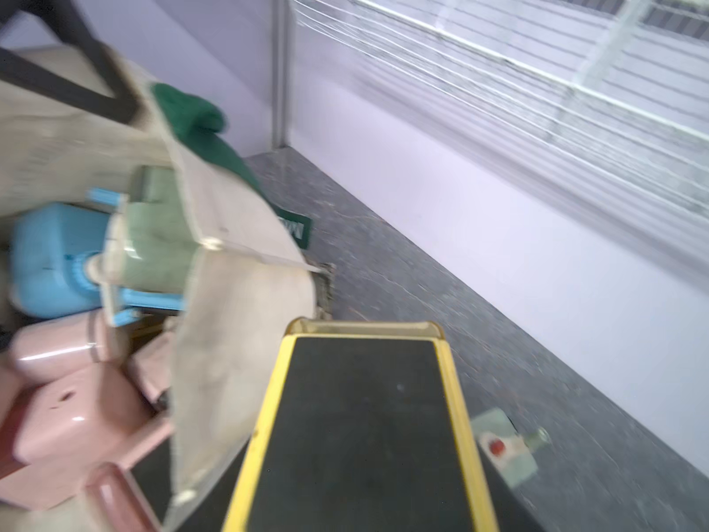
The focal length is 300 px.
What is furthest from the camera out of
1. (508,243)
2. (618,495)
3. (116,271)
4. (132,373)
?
(508,243)

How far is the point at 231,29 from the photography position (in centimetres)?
50.4

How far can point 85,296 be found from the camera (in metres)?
0.250

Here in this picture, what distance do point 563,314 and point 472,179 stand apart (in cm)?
22.0

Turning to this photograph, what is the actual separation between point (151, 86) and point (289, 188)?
429mm

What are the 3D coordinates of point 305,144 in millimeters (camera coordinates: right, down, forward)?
(-117, -275, 715)

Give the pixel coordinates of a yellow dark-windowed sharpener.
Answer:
(356, 414)

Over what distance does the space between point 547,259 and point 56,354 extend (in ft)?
1.743

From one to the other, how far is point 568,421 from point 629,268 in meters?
0.187

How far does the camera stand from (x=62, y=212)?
0.244 metres

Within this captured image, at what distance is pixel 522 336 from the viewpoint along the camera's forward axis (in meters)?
0.449

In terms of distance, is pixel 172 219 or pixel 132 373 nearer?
pixel 172 219

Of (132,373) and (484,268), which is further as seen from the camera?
(484,268)

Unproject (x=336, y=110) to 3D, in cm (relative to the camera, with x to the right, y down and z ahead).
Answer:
(-3.7, -29.9, 60.8)

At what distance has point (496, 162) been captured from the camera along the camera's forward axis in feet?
1.380

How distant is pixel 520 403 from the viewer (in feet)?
1.235

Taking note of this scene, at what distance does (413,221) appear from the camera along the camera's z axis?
21.95 inches

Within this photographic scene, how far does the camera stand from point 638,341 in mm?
361
